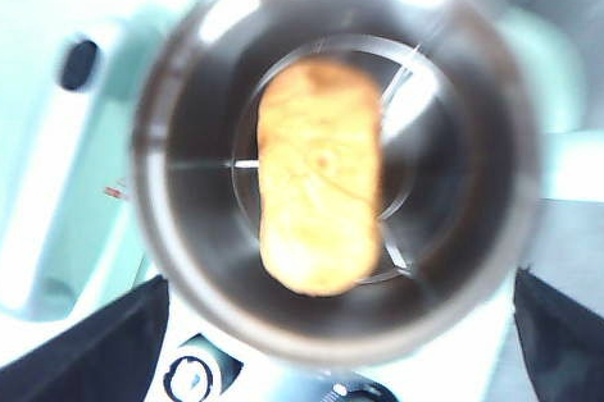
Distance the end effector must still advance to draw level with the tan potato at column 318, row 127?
101 mm from the fingertips.

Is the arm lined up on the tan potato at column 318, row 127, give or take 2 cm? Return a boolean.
true

